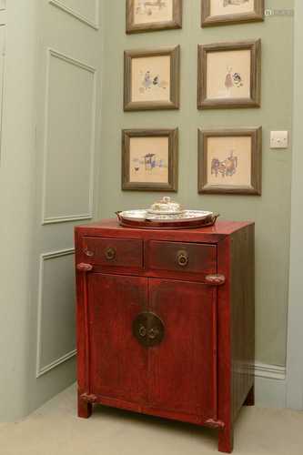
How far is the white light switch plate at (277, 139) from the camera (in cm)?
241.6
